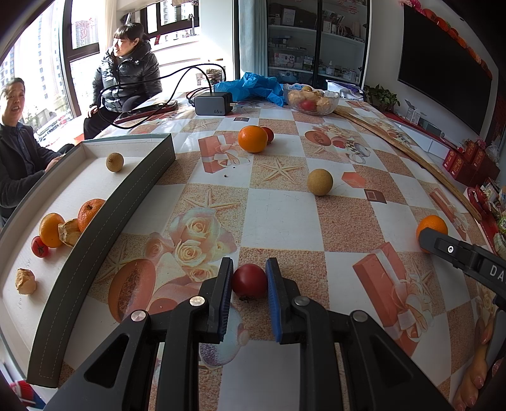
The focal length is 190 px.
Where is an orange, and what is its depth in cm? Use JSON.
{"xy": [252, 139], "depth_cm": 20.9}
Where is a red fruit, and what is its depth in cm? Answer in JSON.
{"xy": [248, 279], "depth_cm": 10.3}
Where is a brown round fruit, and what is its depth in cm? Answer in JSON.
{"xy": [114, 162], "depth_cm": 19.3}
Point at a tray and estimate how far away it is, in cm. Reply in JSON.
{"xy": [88, 174], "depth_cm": 21.0}
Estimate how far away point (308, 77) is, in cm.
141.1
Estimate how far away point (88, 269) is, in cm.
10.6
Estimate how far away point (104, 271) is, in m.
0.12
